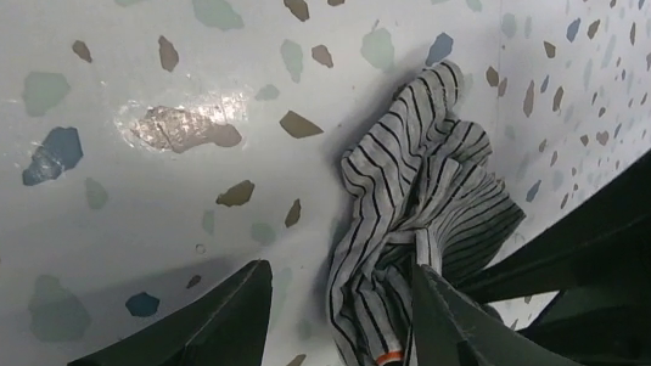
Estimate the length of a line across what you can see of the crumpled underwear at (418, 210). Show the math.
Real span ≈ 10.5 cm
Edges: (336, 348), (473, 121)
Apparent span = √((473 − 336)² + (348 − 121)²) = 265 px
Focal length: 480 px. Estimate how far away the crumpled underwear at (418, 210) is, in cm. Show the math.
Distance from the camera = focal length × real span / apparent span = 480 × 10.5 / 265 = 19.0 cm
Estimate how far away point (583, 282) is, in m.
0.218
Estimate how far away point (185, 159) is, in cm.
13.3
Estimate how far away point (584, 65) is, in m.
0.313
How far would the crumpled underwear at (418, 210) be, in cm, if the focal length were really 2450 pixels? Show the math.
Distance from the camera = focal length × real span / apparent span = 2450 × 10.5 / 265 = 97.1 cm
